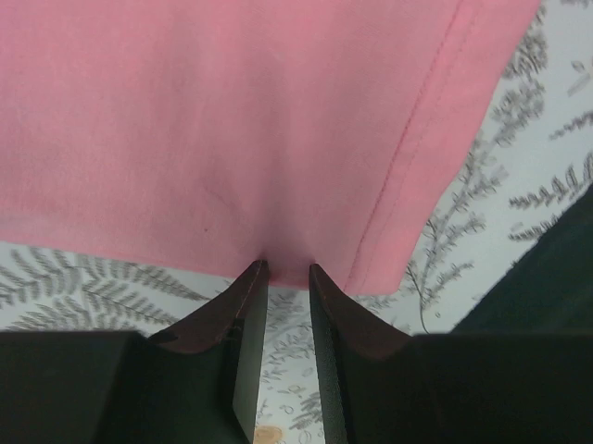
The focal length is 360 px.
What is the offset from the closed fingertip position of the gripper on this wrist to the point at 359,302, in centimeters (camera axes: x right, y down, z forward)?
(3.5, 1.8, 2.2)

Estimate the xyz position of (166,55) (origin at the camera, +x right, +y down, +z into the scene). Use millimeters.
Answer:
(-34, -48, 101)

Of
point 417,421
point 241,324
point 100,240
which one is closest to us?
point 417,421

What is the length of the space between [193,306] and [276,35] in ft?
0.369

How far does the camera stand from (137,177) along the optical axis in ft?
0.394

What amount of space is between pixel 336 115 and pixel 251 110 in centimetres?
2.8

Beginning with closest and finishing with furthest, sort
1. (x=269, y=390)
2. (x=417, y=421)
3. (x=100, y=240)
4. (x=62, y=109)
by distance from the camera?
(x=417, y=421)
(x=62, y=109)
(x=100, y=240)
(x=269, y=390)

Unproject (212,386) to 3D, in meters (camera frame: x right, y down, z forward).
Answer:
(-0.011, 0.023, 0.051)

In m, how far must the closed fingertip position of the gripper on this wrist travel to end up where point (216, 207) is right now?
0.039

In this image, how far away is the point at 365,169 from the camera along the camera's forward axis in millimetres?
130

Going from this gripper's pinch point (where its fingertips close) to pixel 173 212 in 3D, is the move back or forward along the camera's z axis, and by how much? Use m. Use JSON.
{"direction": "back", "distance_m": 0.020}

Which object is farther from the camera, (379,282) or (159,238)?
(379,282)

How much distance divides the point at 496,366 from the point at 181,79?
105mm

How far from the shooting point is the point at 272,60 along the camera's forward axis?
0.107 meters

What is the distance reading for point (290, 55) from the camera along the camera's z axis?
0.107 metres

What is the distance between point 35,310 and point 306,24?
15.0cm

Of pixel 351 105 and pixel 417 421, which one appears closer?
pixel 417 421

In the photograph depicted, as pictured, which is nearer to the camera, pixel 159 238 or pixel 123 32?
pixel 123 32

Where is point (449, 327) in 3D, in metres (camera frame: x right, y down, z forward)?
(0.086, 0.055, 0.193)

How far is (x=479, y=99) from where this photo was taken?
121 millimetres

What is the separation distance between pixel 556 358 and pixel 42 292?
0.167 metres

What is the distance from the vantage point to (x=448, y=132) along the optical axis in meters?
0.126

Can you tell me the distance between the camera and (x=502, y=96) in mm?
121

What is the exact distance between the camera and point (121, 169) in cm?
11.8

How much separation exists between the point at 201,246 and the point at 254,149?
0.145 ft

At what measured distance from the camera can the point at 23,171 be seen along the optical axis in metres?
0.113

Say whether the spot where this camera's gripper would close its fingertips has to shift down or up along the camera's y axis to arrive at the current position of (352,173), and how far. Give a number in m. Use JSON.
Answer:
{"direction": "up", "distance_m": 0.037}
